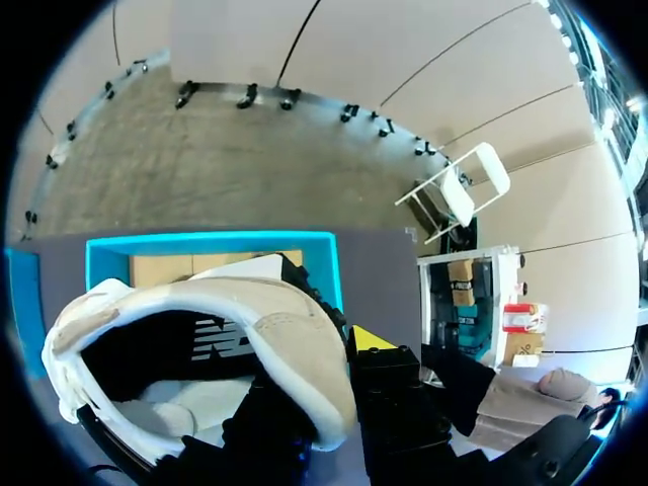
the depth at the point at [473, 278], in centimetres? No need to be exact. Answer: About 112 centimetres from the camera.
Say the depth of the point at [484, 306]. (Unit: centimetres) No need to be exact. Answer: Looks like 115 centimetres.
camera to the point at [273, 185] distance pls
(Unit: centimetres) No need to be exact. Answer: About 119 centimetres from the camera.
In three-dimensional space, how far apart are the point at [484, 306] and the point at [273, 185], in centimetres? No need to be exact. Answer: Approximately 156 centimetres.
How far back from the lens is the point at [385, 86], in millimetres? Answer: It's roughly 1216 millimetres from the lens.
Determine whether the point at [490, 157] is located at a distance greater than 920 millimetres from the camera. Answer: Yes.
